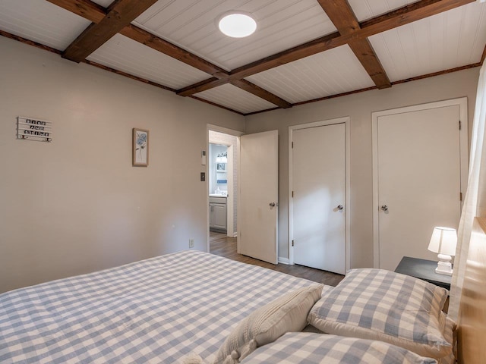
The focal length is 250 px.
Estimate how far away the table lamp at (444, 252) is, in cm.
186.9
